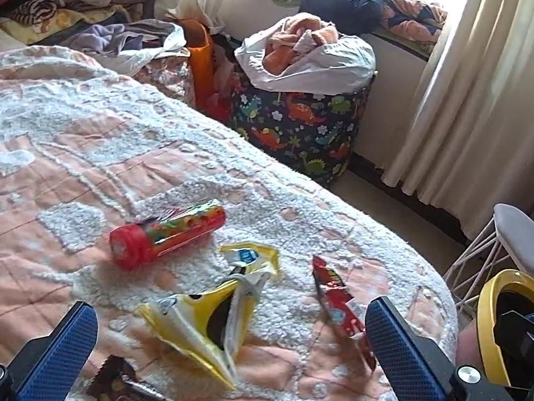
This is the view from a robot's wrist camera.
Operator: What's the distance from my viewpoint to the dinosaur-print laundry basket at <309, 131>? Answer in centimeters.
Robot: 108.4
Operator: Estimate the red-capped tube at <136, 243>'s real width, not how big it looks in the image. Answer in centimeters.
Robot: 2.5
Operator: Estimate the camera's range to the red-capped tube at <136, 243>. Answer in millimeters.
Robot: 216
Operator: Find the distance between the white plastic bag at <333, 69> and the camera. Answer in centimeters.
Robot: 93.7
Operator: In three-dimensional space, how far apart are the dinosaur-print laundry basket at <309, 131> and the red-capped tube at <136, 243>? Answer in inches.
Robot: 38.7
